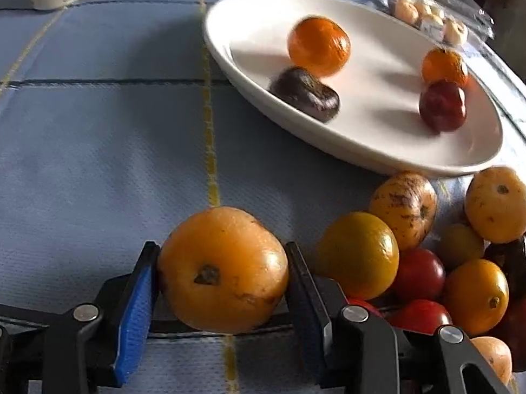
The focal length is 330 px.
Prompt: Tell me how wide the orange fruit at (223, 268) is. Roughly is fine.
Response: 42 millimetres.

